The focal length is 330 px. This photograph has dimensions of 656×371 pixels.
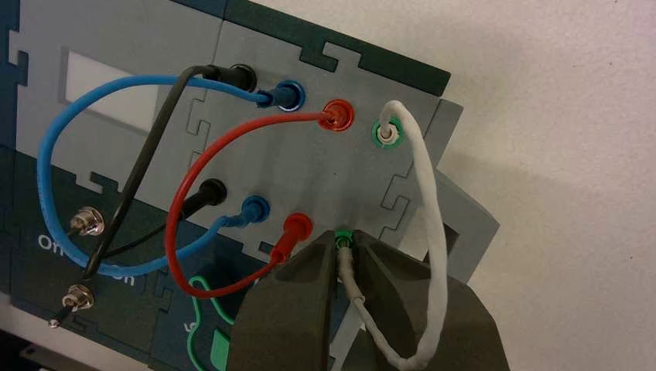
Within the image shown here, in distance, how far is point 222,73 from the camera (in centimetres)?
12.1

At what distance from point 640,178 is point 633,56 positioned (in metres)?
0.077

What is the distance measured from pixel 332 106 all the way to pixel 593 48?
174 mm

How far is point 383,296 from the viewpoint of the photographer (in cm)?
9.0

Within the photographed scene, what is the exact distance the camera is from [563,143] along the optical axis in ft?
0.697

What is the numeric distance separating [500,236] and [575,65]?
0.119 meters

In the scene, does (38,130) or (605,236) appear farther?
(605,236)

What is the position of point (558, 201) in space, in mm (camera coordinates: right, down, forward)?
(158, 12, 222)

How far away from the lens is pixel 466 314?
0.237ft

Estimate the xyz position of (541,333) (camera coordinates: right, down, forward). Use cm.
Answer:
(16.4, 11.5, 24.9)

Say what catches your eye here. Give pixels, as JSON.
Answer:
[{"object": "white wire", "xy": [437, 270]}]

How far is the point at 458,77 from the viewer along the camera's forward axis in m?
0.213

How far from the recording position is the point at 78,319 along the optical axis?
205mm

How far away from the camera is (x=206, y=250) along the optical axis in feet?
0.575

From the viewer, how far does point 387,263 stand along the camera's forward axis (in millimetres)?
100

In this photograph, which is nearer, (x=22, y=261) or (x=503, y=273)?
(x=22, y=261)

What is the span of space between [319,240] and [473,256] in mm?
79
